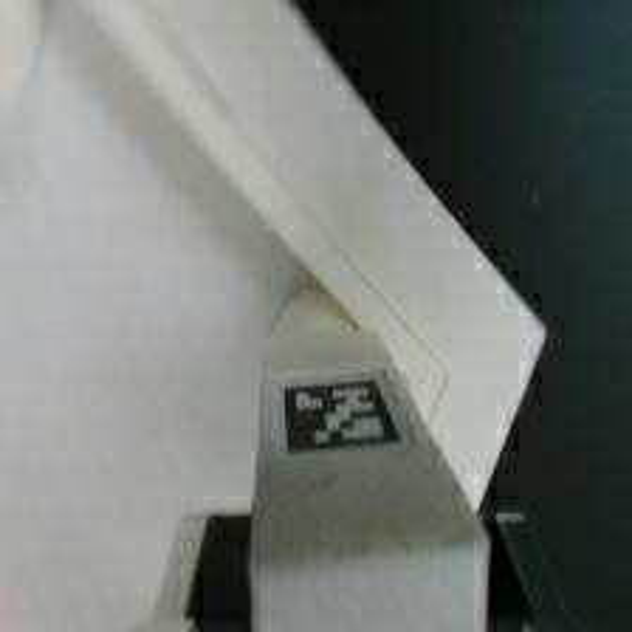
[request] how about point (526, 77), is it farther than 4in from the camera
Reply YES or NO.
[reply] YES
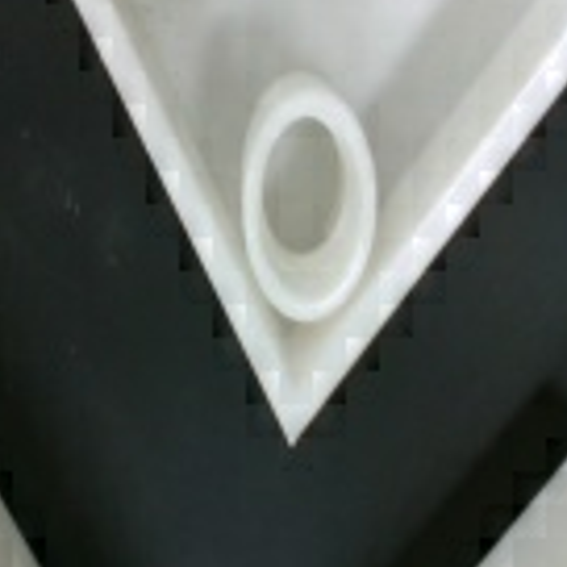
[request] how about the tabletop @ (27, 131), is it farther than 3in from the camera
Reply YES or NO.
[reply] YES
